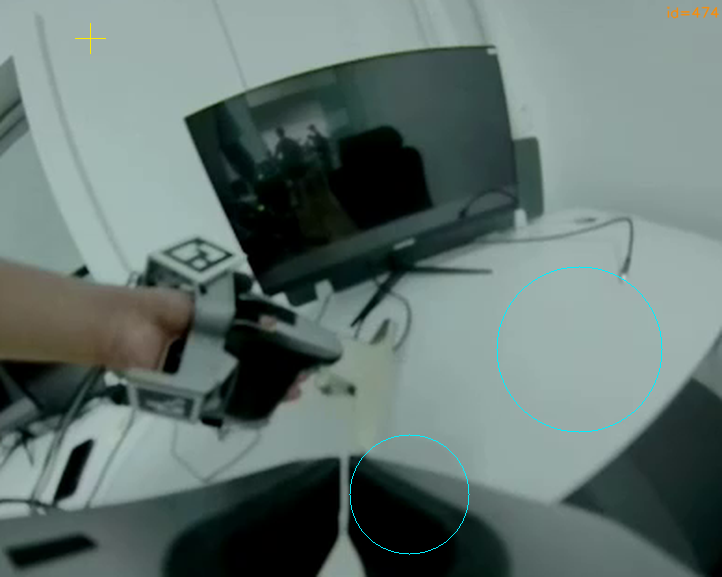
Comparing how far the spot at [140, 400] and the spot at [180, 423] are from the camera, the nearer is the spot at [140, 400].
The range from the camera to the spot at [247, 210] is 18.6 inches.
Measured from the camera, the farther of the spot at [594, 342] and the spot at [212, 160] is the spot at [212, 160].
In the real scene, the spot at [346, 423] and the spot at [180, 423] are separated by 12.4 inches, point to point.
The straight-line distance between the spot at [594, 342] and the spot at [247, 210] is 22.9 inches.
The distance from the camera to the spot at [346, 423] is 13.0 inches.
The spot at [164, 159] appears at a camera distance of 22.7 inches.
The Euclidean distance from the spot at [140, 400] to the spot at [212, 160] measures 16.2 inches.
